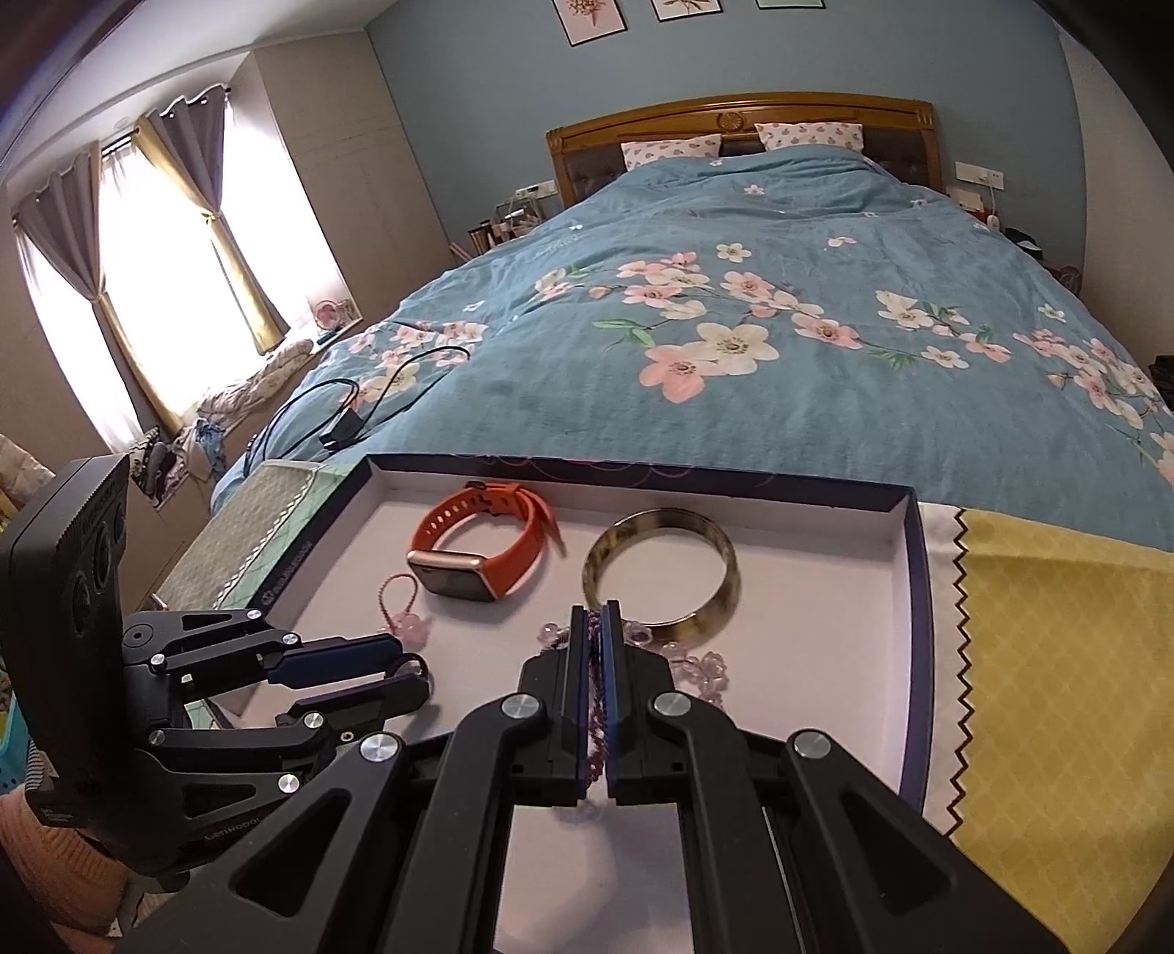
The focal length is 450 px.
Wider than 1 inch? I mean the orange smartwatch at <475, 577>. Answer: yep
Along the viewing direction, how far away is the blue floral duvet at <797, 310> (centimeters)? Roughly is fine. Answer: about 48 centimeters
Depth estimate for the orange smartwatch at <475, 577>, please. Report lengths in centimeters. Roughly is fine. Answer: about 18 centimeters
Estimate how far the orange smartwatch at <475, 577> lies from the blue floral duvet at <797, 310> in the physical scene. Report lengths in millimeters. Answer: about 504 millimeters
